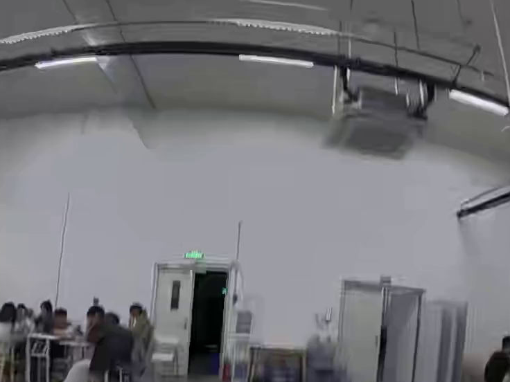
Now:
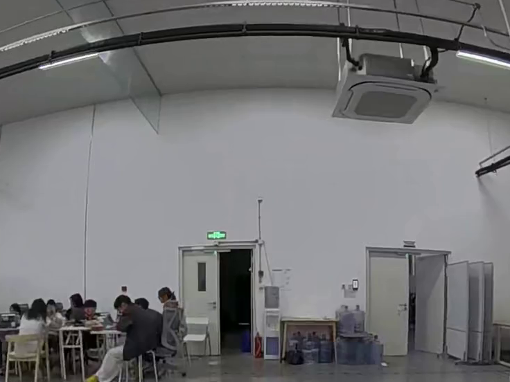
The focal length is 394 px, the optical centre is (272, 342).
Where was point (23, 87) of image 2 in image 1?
[18, 83]
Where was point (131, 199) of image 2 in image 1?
[112, 210]
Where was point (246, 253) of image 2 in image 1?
[222, 276]
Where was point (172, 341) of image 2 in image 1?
[140, 359]
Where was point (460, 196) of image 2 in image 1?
[439, 236]
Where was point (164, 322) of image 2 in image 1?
[134, 339]
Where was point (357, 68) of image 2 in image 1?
[353, 100]
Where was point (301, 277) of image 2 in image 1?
[274, 305]
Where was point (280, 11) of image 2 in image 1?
[283, 36]
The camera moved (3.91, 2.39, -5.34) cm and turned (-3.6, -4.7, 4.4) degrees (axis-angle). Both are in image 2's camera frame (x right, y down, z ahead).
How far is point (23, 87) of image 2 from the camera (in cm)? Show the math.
Same point in image 1: (18, 83)
Lens distortion: too large to triangulate
Estimated depth: about 537.7 cm
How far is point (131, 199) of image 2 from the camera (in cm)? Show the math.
Same point in image 1: (112, 210)
Lens distortion: too large to triangulate
Estimated depth: about 685.1 cm
